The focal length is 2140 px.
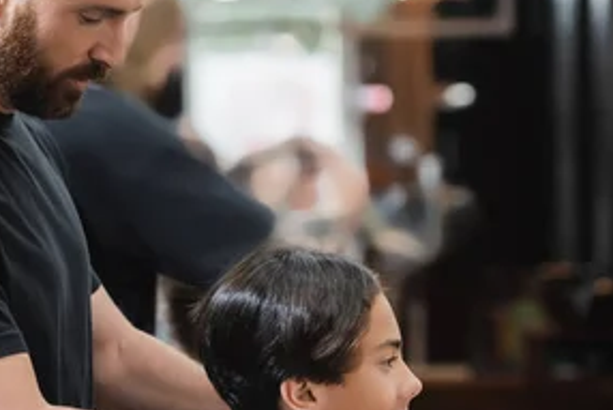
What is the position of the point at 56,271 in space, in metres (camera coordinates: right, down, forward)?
(-0.23, 0.06, 1.96)

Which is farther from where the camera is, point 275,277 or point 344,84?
point 344,84

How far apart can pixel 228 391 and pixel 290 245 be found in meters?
0.18

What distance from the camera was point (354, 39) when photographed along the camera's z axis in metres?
4.91

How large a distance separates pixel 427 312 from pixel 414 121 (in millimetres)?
441

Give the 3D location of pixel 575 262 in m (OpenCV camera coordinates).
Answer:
(0.63, 0.14, 5.04)

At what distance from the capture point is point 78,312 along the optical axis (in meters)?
2.04

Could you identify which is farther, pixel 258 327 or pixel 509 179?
pixel 509 179

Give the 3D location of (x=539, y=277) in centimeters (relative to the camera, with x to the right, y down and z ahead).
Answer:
(54, 17, 502)

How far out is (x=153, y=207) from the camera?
2708 mm

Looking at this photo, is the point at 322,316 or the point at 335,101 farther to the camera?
the point at 335,101

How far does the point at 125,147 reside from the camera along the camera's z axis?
2.72 metres

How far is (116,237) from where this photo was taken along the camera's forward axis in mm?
2720

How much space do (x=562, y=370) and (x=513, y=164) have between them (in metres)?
0.51

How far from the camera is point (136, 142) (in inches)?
107

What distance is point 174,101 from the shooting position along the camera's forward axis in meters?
4.84

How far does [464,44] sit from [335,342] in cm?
298

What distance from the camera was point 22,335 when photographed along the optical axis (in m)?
1.86

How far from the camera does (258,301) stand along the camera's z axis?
6.75 feet

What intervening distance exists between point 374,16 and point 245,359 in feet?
9.50

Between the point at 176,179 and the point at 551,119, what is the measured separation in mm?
2389
